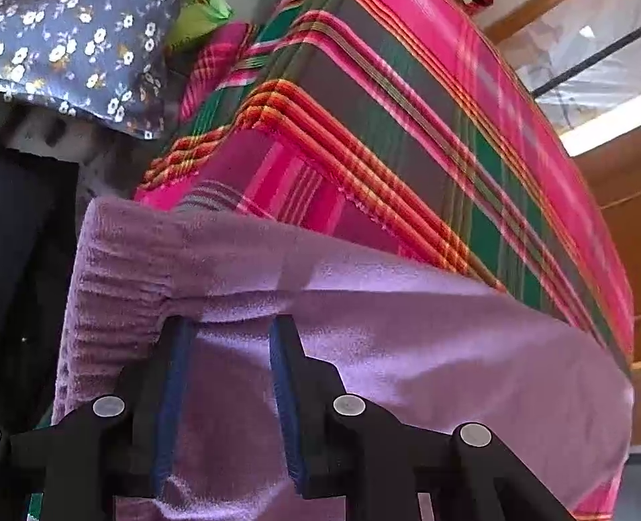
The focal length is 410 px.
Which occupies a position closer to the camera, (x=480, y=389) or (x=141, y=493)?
(x=141, y=493)

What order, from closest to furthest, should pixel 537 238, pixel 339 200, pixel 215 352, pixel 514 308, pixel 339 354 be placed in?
pixel 215 352, pixel 339 354, pixel 339 200, pixel 514 308, pixel 537 238

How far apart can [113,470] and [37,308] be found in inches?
6.64

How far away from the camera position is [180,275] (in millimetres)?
113

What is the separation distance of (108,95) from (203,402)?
160 mm

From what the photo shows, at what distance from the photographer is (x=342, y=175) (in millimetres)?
182

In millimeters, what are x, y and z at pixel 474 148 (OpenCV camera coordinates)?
(114, -76, 277)

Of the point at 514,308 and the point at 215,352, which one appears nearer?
the point at 215,352

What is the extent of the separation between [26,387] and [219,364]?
138 millimetres

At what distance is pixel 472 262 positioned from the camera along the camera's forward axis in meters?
0.239

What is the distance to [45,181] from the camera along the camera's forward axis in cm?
19.0

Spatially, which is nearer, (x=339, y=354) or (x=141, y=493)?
(x=141, y=493)

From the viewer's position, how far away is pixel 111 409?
0.231 feet

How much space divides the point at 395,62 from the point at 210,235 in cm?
18.7

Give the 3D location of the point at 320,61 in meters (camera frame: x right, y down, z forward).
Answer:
(0.003, -0.099, 0.193)

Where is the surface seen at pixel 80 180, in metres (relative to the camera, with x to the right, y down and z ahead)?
(-0.146, -0.047, 0.220)

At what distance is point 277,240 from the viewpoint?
131mm

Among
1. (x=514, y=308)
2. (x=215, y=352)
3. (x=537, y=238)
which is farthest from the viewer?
(x=537, y=238)

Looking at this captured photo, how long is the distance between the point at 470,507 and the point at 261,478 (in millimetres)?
81

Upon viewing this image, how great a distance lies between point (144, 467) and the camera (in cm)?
6.3

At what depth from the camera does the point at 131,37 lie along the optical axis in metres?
0.180

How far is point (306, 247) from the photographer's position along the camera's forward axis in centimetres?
13.7
